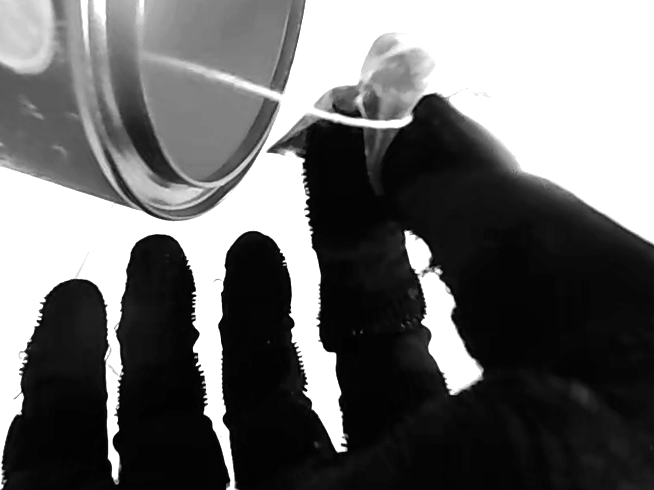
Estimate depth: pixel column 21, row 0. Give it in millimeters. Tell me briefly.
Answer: 59 mm from the camera.
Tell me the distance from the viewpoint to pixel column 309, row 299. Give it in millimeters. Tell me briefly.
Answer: It's about 304 mm away.
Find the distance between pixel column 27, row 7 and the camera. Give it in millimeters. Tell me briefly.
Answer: That's 60 mm.
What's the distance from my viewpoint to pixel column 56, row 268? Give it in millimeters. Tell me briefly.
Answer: 311 mm from the camera.
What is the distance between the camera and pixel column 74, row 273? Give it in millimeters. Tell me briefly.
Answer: 332 mm from the camera.
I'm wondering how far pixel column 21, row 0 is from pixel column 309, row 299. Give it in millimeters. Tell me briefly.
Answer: Around 256 mm, point to point.
